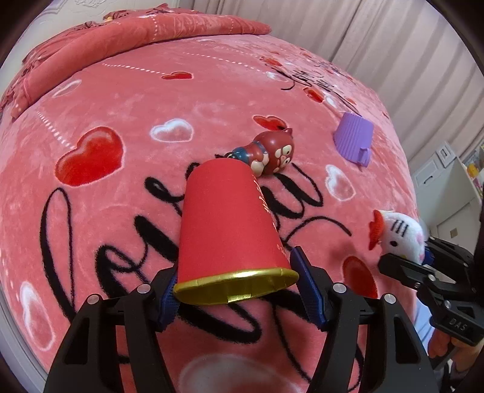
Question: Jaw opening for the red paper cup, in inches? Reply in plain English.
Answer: The red paper cup is approximately 2.1 in in width.

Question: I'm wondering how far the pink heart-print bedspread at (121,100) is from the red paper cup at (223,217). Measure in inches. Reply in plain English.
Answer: The red paper cup and the pink heart-print bedspread are 10.5 in apart.

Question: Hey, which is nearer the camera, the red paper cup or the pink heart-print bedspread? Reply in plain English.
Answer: Comparing the red paper cup and the pink heart-print bedspread, the smaller distance from the camera belongs to the red paper cup.

